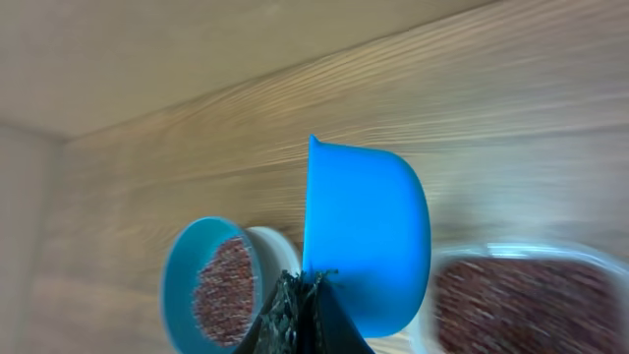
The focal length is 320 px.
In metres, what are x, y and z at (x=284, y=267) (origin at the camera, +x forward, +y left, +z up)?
(0.395, 0.034, -0.115)

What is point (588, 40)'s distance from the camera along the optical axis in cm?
31.4

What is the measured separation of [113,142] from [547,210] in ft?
2.838

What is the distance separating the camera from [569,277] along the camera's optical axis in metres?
0.251

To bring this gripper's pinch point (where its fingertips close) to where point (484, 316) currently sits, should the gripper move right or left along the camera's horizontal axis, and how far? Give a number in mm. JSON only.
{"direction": "right", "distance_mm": 148}

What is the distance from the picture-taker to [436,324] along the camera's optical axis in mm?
290

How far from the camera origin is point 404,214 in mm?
113

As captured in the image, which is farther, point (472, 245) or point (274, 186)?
point (274, 186)

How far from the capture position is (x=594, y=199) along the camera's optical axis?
28.5 centimetres

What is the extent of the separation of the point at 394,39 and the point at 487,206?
9.74 inches

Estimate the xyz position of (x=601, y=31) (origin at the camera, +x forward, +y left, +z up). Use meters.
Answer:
(0.310, -0.284, 0.140)

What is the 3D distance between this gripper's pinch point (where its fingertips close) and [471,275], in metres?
0.245

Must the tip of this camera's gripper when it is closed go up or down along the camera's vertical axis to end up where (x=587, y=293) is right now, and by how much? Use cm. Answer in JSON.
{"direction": "down", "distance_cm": 5.6}

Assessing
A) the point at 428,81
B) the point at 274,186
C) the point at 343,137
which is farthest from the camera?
the point at 274,186

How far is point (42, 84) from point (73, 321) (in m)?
0.504

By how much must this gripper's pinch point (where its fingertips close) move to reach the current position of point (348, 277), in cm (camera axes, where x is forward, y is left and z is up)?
(0.8, -1.2, 0.2)

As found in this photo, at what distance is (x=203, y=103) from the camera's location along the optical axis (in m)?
0.617

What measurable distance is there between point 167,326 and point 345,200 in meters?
0.386

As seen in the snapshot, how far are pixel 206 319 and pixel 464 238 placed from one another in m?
0.332

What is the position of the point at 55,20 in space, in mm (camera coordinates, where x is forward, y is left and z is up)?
(432, 351, 213)

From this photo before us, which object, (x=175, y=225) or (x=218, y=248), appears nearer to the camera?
(x=218, y=248)

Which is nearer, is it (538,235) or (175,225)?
(538,235)

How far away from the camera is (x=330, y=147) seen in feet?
0.418

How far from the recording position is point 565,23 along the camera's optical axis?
1.074 ft

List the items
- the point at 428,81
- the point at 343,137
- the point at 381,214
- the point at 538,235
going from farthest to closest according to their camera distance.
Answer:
the point at 343,137, the point at 428,81, the point at 538,235, the point at 381,214

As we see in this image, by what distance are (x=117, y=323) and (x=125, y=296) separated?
52 millimetres

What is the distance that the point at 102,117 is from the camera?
745 mm
